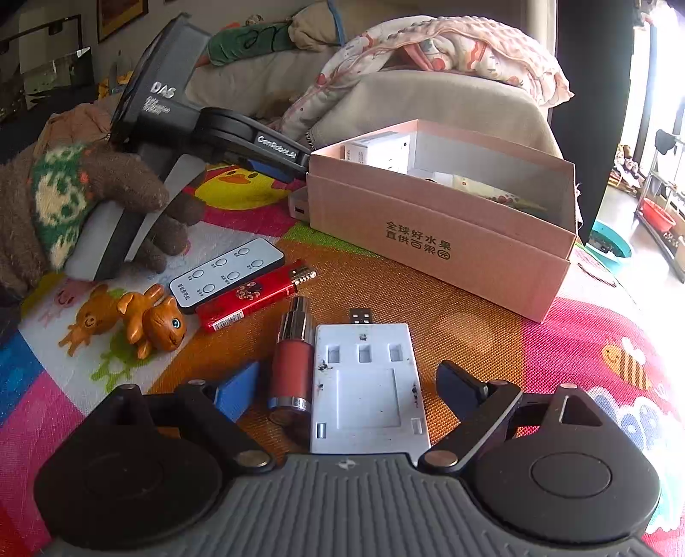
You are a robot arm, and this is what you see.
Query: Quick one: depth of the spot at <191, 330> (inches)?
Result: around 7.1in
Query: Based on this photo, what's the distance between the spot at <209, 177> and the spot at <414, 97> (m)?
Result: around 0.286m
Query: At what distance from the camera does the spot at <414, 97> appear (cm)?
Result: around 35.1cm
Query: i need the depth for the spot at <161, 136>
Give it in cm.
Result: around 14.6cm
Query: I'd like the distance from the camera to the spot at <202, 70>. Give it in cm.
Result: around 100.9cm
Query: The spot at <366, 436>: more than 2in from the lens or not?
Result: yes
